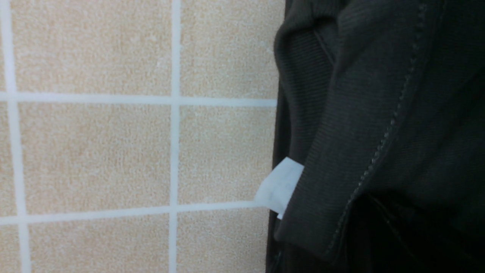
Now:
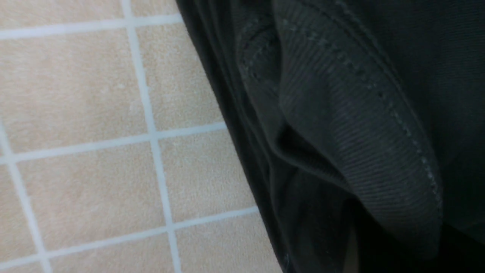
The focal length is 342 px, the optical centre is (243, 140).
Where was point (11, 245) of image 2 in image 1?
out of view
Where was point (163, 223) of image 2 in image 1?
[167, 203]
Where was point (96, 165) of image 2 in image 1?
[107, 121]
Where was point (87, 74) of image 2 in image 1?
[120, 17]
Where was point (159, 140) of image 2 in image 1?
[181, 106]
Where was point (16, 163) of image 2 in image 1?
[18, 104]
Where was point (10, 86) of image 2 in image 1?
[31, 12]
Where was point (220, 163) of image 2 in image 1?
[240, 145]
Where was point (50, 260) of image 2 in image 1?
[29, 225]
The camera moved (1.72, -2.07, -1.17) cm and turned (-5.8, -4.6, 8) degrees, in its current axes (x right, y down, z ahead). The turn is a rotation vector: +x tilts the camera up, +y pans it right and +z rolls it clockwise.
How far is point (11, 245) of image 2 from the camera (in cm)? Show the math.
In image 1: out of view, so can't triangulate
Depth ≈ 12.5 cm
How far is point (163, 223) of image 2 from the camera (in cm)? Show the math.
In image 1: (167, 203)
Lens distortion: small
Without the rotation = (167, 203) rotated by (5.8, 4.6, -8) degrees = (203, 175)
Disparity in y = 175 − 223 = -48 px
Pixels from centre = 175 − 140 = 35 px
Depth = (focal length × move down − pixels from centre × move ahead) / disparity = (342 × (-2.07) − 35 × (-1.17)) / (-48) = (-707.94 − (-40.95)) / (-48) = -666.99 / (-48) = 13.9 cm
